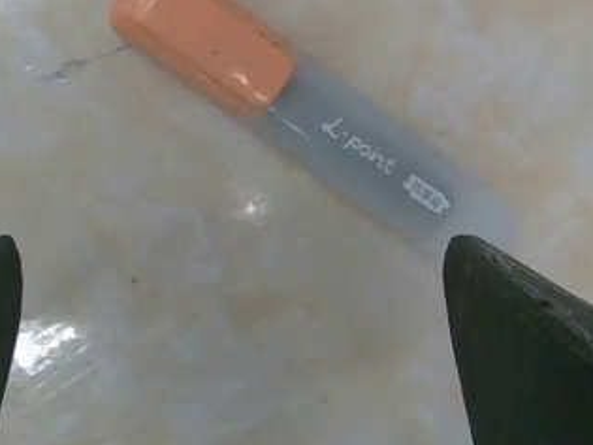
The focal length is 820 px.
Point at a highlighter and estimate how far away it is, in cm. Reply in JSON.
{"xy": [177, 16], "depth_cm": 19.3}
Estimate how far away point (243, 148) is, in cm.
21.4
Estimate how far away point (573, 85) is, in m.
0.223
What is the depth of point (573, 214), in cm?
22.5
